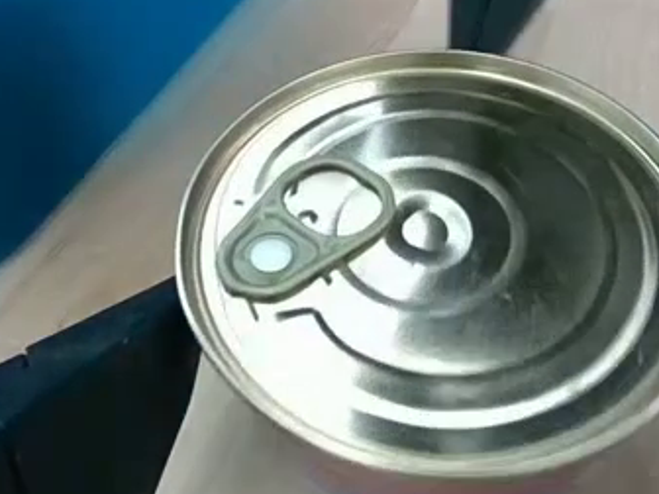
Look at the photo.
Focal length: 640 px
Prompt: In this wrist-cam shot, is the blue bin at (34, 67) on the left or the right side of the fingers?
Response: left

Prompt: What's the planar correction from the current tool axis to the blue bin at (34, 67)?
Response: left 3.7 inches; up 1.2 inches

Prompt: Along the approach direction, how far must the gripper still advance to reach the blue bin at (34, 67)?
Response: 2.3 inches

